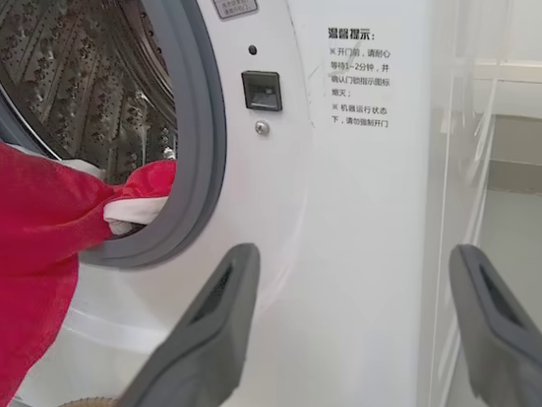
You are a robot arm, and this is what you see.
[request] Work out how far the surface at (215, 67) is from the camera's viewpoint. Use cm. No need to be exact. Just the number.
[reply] 28
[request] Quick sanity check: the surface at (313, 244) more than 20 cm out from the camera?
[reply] yes
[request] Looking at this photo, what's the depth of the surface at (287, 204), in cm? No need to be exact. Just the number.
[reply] 30
